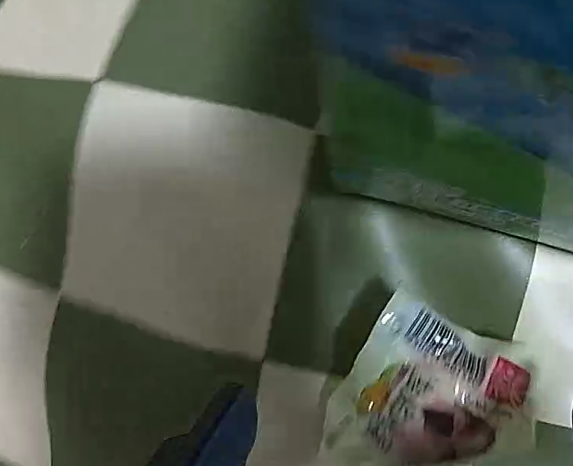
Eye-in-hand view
<question>Of the spot at [541, 394] and the spot at [38, 377], which lies nearer to the camera?</question>
<answer>spot at [541, 394]</answer>
<question>I want to know how far the spot at [227, 444] is from the camera. [mm] Number only.</question>
<answer>97</answer>
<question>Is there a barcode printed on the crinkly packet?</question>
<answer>Yes, there is a barcode printed on the packet.</answer>
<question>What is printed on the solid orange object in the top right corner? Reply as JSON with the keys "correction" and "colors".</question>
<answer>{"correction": "The object in the top right corner is not solid orange; it is mostly blue and green.", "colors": ["blue", "green"]}</answer>
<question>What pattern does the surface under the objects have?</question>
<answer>It has a checkered pattern of green and whitish squares.</answer>
<question>Give me the range from the camera to the checkered cloth at [27, 121]. [mm] Number only.</question>
<answer>150</answer>
